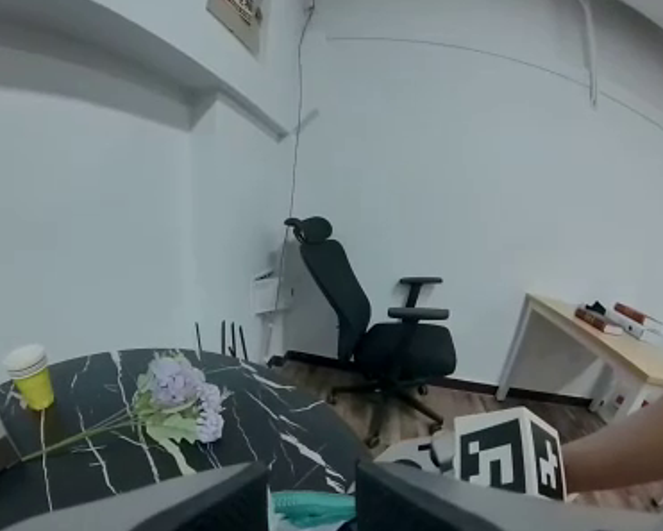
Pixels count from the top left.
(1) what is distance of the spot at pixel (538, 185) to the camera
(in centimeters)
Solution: 142.7
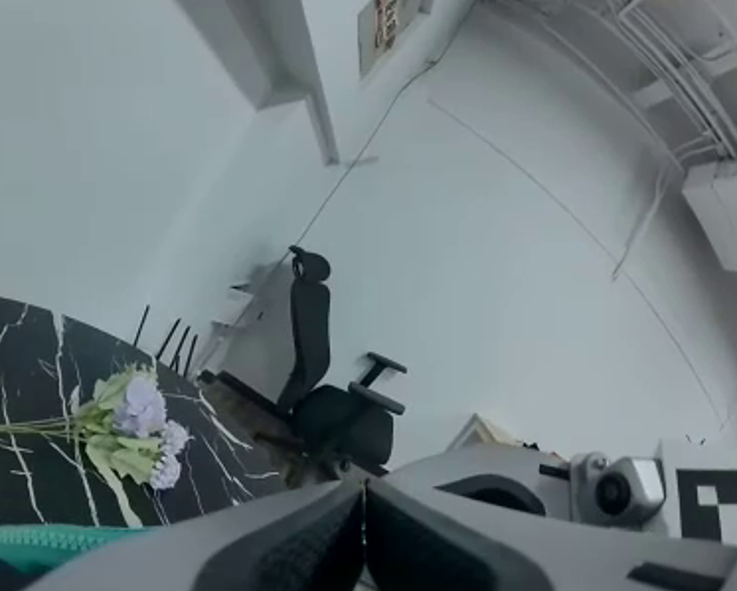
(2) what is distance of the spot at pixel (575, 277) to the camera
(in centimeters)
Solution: 172.7
